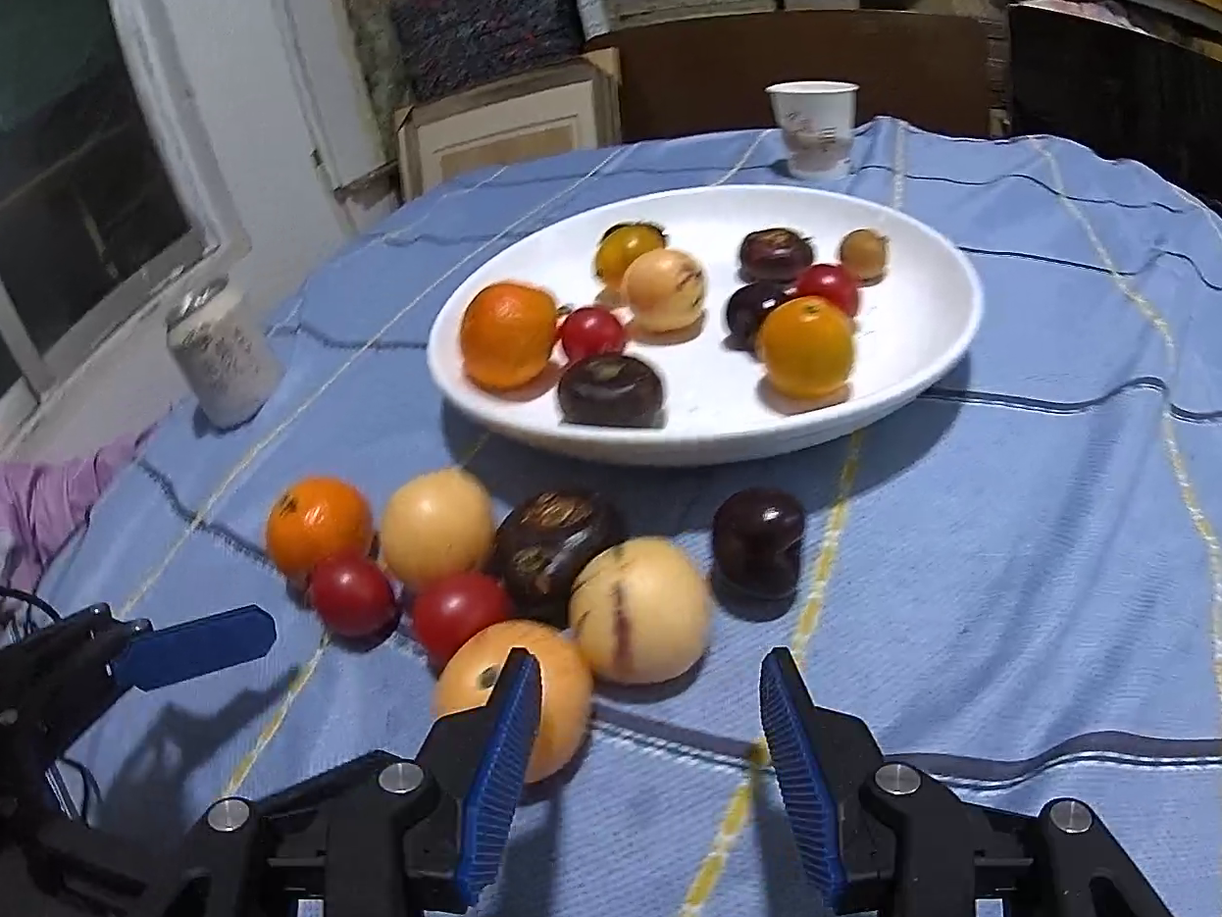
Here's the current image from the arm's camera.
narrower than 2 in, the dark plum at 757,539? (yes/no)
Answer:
yes
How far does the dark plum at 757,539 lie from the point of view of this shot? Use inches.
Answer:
The dark plum at 757,539 sits about 6.4 in away.
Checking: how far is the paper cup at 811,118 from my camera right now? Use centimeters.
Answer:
Close to 39.7 cm.
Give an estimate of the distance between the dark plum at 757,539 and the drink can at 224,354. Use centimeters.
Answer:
Around 34.5 cm.
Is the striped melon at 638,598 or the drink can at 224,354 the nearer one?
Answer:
The striped melon, I think.
